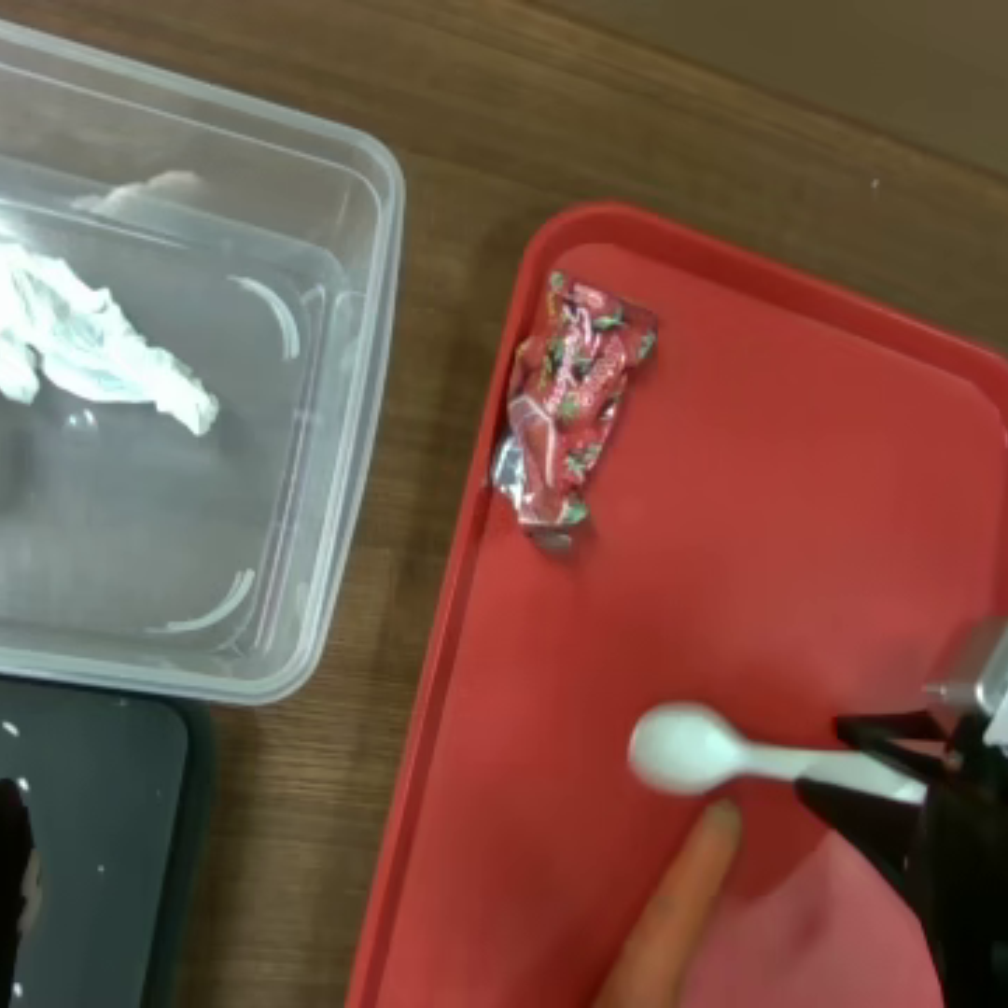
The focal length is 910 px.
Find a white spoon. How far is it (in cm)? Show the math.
Location: (693, 754)
Edge pixels: (631, 747), (863, 755)
Size in the image = sqrt((863 - 631)**2 + (755 - 747)**2) = 232 px
Actual size ~ 10.0 cm
Depth = focal length * actual size / size in the image = 910 * 10.0 / 232 = 39.2 cm
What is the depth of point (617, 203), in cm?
43.8
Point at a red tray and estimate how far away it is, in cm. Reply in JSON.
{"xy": [819, 494], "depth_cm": 44.3}
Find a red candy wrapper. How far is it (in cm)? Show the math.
Location: (595, 334)
Edge pixels: (518, 516), (607, 292)
Size in the image = sqrt((607 - 518)**2 + (516 - 292)**2) = 241 px
Actual size ~ 10.9 cm
Depth = focal length * actual size / size in the image = 910 * 10.9 / 241 = 41.2 cm
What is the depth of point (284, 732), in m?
0.36
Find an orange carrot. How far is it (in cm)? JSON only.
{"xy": [687, 905], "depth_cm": 36.9}
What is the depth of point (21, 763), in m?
0.33
